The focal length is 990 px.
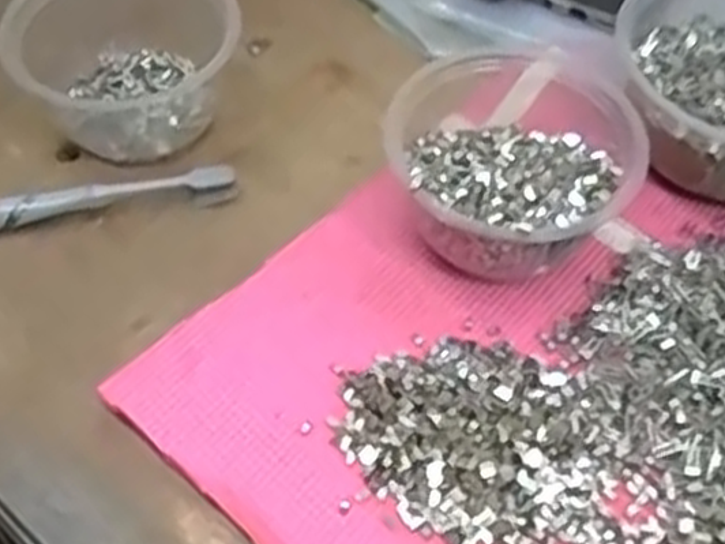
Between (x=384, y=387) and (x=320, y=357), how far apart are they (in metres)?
0.036

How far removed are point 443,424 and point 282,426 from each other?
6.9cm

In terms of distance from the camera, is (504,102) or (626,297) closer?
(626,297)

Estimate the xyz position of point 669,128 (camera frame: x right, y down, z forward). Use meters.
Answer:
(0.147, -0.068, 0.471)

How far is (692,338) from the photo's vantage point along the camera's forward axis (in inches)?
17.19

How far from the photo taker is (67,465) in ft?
1.380

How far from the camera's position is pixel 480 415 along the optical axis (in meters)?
0.407

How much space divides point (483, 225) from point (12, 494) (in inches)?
8.93

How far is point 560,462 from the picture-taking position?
40.1 centimetres

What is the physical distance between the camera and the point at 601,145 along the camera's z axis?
46.8 cm

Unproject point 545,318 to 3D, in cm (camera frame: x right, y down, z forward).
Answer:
(8.5, 2.2, 45.8)

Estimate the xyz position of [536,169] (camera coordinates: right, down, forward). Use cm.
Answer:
(7.9, -4.6, 44.8)

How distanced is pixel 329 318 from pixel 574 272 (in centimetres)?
12.0

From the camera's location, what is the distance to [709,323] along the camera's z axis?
1.436 ft

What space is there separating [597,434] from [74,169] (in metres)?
0.302

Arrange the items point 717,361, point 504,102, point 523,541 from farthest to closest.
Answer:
point 504,102
point 717,361
point 523,541

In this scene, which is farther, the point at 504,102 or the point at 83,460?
the point at 504,102

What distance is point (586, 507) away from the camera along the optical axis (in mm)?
394

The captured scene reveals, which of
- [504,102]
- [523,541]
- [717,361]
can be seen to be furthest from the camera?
[504,102]

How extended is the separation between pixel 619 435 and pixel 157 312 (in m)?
0.221

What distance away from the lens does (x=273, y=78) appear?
56.1cm

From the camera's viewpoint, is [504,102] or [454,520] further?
[504,102]

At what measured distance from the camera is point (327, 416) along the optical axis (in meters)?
0.424
